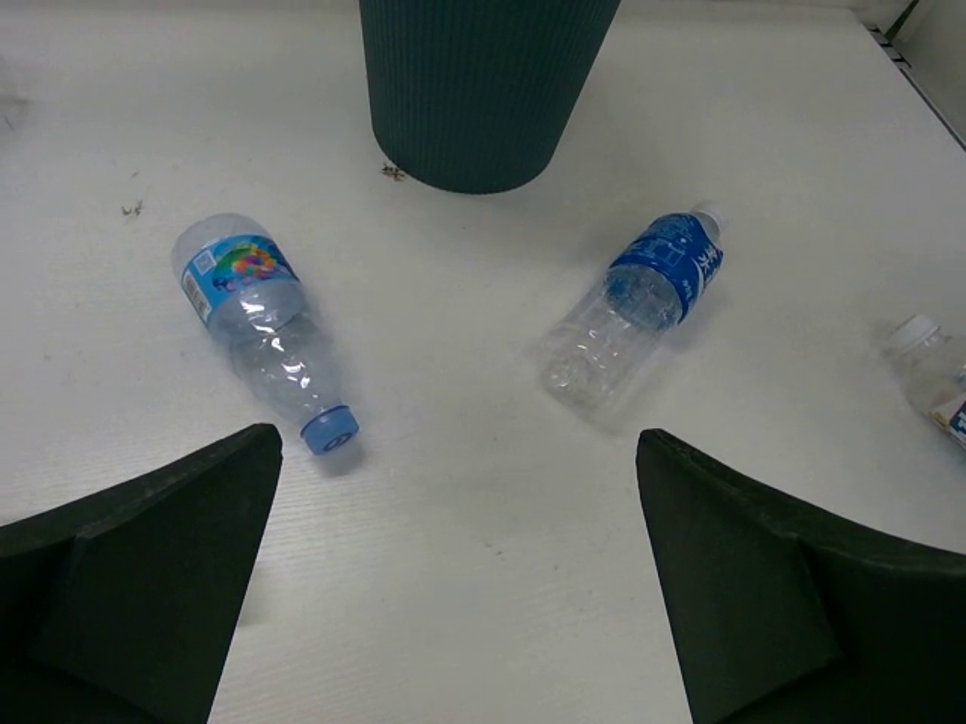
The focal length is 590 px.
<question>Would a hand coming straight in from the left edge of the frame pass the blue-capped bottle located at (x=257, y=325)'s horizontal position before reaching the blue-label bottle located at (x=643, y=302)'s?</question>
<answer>yes</answer>
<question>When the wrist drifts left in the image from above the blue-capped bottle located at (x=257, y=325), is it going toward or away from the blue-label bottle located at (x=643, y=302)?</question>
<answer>away from</answer>
